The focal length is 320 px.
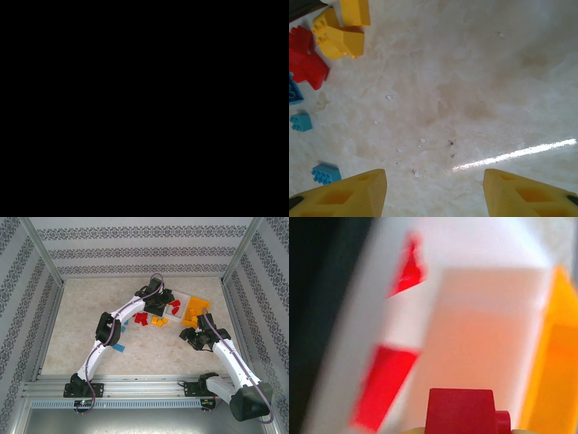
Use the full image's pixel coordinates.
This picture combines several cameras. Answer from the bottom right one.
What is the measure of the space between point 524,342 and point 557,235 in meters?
0.246

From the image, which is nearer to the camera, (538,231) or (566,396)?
(566,396)

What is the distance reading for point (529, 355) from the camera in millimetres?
177

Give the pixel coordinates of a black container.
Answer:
(298,294)

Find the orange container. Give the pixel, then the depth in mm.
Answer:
(564,367), 279 mm

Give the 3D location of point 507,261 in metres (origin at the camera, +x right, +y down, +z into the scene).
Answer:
(0.045, -0.040, 0.193)

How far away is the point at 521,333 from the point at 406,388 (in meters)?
0.088

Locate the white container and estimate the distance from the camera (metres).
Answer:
[483,335], 0.198 metres

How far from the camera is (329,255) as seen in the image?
0.283 ft

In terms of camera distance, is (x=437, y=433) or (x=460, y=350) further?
(x=460, y=350)

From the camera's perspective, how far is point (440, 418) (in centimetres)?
8.5

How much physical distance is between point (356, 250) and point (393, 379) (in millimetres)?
88

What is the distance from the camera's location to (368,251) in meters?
0.095

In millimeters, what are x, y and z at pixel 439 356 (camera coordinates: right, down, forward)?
(4, 21, 215)

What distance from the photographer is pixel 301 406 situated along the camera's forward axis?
3.35 inches

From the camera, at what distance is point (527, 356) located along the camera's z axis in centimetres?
17.7

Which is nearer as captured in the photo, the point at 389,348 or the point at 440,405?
the point at 440,405

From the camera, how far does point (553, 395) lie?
0.281m

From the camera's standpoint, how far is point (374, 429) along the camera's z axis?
0.521ft

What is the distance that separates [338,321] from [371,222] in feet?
0.097
